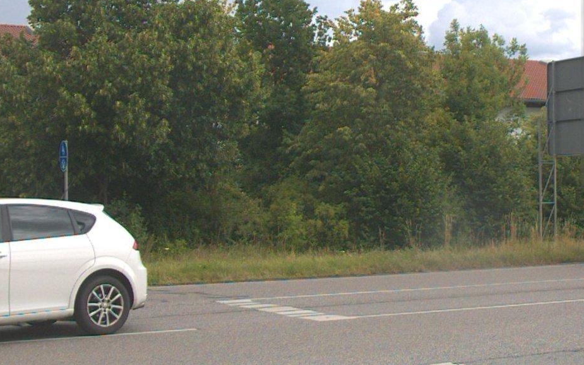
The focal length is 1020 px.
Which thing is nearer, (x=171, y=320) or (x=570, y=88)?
(x=171, y=320)

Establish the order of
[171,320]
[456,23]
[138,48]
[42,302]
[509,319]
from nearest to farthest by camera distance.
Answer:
[42,302] → [509,319] → [171,320] → [138,48] → [456,23]

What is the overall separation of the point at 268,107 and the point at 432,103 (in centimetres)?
572

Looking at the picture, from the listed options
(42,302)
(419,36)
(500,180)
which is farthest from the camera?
(419,36)

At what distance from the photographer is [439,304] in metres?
13.7

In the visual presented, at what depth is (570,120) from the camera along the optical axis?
26.3 meters

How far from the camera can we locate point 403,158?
2980 centimetres

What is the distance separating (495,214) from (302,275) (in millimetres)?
12610

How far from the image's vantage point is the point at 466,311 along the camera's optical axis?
41.4 ft

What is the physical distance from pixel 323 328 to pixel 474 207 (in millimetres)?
20689

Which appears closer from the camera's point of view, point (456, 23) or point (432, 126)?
point (432, 126)

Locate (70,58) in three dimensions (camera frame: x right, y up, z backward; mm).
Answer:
(-6261, 3339, -29228)

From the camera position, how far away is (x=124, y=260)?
37.2 ft

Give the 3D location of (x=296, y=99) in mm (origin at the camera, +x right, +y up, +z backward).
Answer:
(161, 2766, -35609)

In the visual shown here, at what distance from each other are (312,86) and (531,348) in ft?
73.2

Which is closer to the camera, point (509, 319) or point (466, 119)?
point (509, 319)

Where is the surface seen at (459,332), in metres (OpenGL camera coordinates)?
(1.76, -1.50, -10.64)

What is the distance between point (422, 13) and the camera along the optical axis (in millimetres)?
31480

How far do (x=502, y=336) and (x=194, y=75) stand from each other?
18.0 metres

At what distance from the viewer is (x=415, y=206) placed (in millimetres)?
29591

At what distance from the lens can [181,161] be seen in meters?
27.8

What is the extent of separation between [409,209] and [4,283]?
2001cm

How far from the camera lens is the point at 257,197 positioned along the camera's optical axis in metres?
35.8
